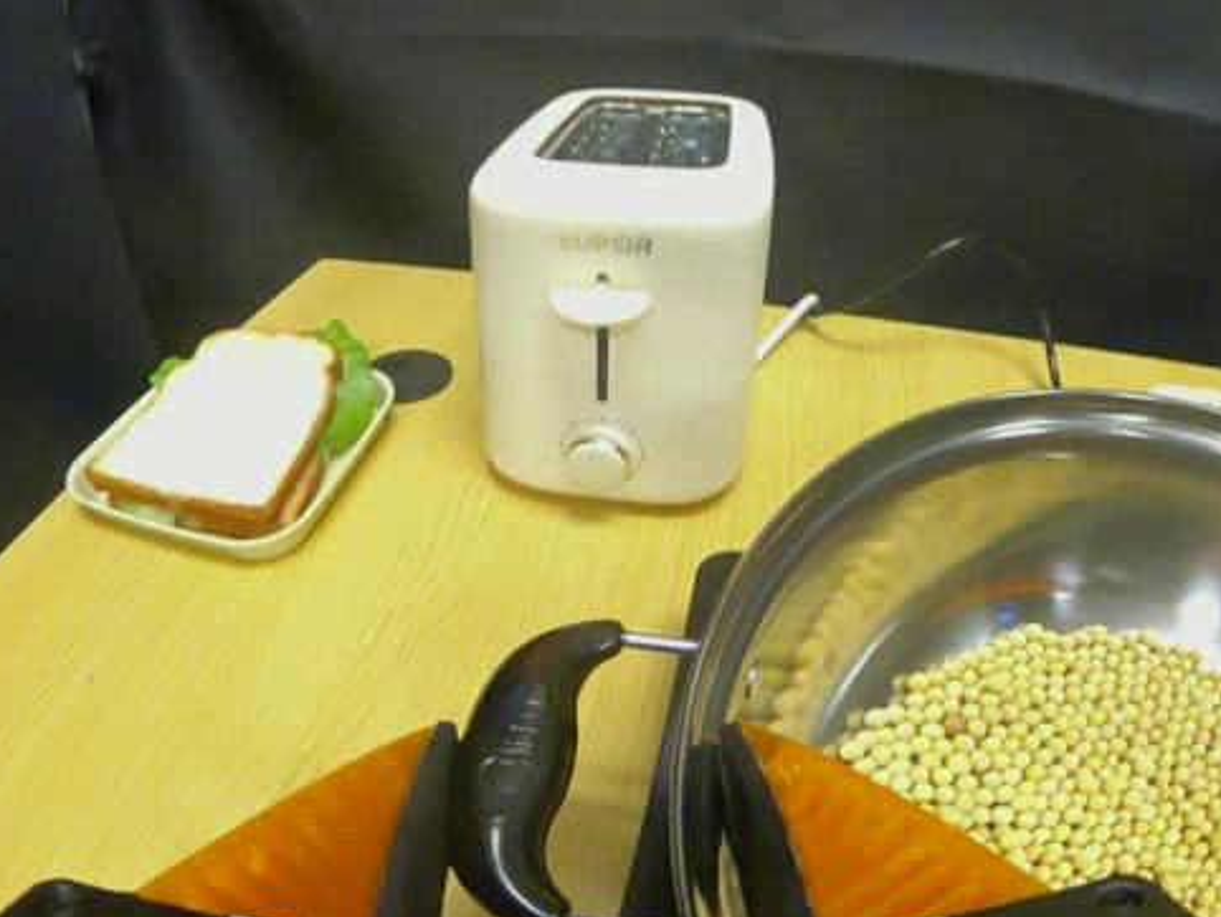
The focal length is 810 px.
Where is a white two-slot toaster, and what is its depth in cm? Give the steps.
Location: (626, 193)
Endpoints: (476, 284), (762, 303)
Span in the image = sqrt((762 - 476)^2 + (303 - 284)^2) = 287 px
Physical span: about 10.8 cm
Depth = focal length * physical span / span in the image = 810 * 10.8 / 287 = 30.5 cm
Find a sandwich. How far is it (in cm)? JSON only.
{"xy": [254, 414], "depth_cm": 33.7}
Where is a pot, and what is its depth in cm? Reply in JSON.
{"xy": [1065, 510], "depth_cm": 21.5}
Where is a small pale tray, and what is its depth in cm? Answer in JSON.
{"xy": [97, 502], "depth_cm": 31.7}
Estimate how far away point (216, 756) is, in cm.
22.6
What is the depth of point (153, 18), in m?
0.50
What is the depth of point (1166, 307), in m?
0.56
